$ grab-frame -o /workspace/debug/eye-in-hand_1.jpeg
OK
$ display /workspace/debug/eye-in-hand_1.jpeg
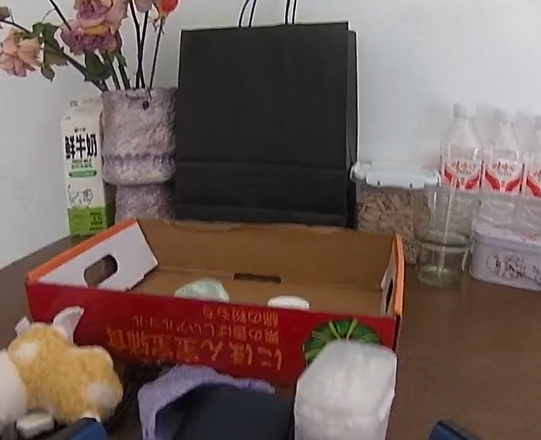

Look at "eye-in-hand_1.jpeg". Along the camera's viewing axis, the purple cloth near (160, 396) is 272 mm out.
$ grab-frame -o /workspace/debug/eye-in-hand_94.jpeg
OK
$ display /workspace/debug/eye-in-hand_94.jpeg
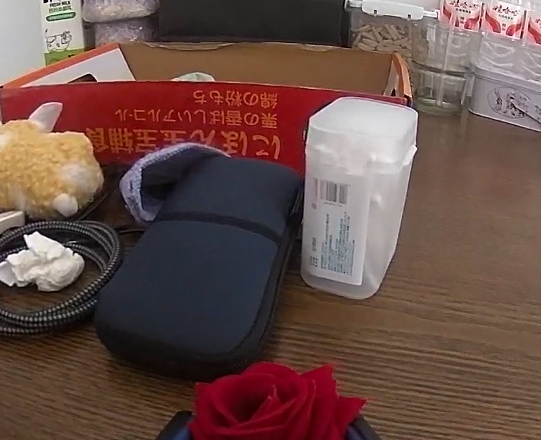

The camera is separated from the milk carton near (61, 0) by 688 mm.
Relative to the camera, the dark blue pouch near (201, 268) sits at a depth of 203 mm.
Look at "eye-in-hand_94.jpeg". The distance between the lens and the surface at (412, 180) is 373 mm.
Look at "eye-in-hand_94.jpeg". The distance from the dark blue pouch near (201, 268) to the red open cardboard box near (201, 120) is 173 mm.
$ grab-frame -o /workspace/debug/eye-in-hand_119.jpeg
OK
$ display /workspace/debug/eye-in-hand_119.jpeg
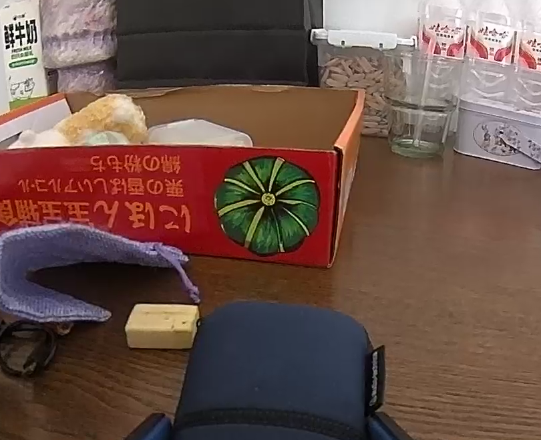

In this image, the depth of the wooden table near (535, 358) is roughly 210 mm.
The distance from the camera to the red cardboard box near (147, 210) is 293 mm.
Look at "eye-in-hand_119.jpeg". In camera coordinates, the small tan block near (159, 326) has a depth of 215 mm.
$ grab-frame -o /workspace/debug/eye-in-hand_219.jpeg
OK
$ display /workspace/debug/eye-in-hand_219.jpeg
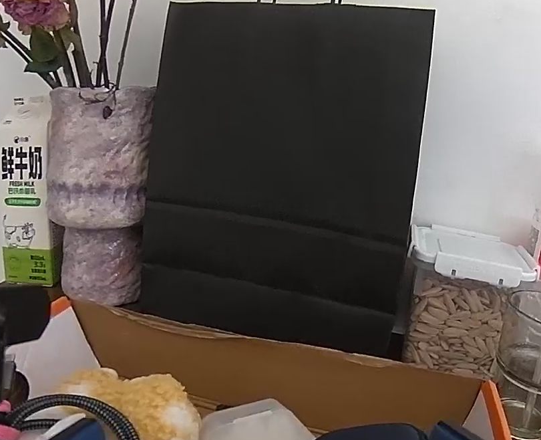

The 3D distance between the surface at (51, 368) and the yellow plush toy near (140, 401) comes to 116 mm.
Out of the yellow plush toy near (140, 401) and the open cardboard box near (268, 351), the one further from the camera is the open cardboard box.
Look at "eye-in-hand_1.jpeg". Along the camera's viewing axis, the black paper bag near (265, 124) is 678 mm out.
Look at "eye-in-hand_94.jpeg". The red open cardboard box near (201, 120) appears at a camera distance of 348 mm.
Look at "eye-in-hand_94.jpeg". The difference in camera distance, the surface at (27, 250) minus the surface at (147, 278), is 37 mm.
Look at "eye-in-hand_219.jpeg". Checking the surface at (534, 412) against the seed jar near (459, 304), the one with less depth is the surface at (534, 412).
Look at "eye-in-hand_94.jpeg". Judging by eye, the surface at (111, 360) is 194 mm from the camera.
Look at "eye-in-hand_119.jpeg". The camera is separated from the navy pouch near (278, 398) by 127 mm.
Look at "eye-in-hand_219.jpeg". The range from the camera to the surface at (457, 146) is 489 mm.
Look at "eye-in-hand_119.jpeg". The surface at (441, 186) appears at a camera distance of 425 mm.
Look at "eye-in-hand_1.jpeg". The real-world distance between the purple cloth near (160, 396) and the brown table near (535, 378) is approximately 320 mm.
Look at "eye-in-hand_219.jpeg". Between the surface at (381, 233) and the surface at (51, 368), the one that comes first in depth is the surface at (51, 368).
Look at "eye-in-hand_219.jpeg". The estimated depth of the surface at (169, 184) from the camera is 469 mm.
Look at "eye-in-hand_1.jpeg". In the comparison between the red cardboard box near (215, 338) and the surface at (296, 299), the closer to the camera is the red cardboard box near (215, 338).
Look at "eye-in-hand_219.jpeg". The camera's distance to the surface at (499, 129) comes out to 471 mm.
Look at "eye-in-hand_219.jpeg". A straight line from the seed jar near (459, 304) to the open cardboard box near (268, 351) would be 182 mm long.
